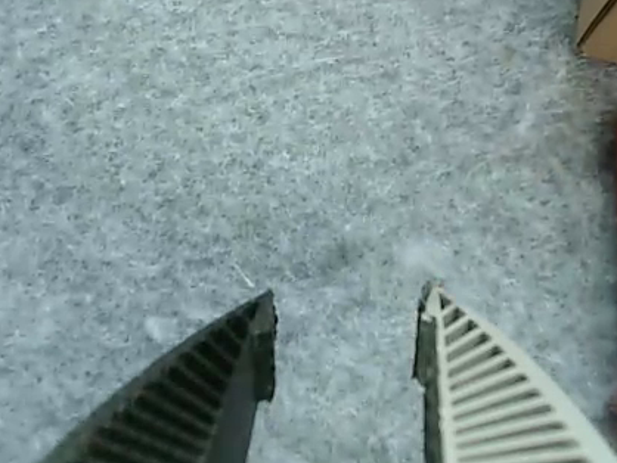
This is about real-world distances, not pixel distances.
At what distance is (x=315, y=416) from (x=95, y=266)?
2.47 inches

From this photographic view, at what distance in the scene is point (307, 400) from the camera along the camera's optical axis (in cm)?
15.2

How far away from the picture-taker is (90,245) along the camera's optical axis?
161 millimetres

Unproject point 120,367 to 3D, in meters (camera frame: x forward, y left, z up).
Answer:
(0.155, 0.043, -0.031)

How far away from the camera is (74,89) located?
0.169 meters

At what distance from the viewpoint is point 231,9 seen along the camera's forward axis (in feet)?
0.565

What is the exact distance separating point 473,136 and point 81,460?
0.381 feet

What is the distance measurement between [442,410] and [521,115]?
94 mm

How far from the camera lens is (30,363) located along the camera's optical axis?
15.5cm

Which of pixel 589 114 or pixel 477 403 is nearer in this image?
pixel 477 403

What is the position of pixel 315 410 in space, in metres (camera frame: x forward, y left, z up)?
(0.152, -0.002, -0.040)

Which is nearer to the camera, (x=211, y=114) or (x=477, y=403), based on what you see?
(x=477, y=403)

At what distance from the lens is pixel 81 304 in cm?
15.8

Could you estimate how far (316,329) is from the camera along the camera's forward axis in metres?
0.155

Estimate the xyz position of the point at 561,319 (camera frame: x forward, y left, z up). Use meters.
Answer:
(0.154, -0.058, -0.020)

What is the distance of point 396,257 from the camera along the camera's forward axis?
6.22 inches

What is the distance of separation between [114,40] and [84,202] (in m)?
0.044

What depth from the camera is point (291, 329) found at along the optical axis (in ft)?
0.510

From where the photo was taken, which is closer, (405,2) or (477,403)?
(477,403)

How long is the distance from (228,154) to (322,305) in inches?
1.74

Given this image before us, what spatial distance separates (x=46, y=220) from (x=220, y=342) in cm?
7.0
